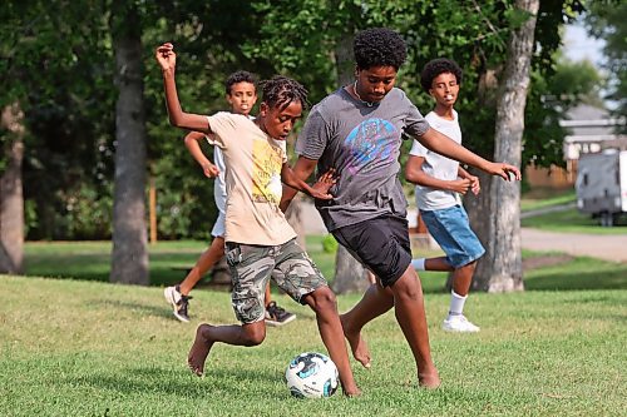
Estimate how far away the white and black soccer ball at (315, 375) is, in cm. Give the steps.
Edge pixels: (284, 375), (338, 375)
Actual size ≈ 29.1 cm
Size in the image = 338 - 284 = 54 px
Focal length ≈ 2730 px
Distance from the camera = focal length × actual size / size in the image = 2730 × 29.1 / 54 = 1471.2 cm
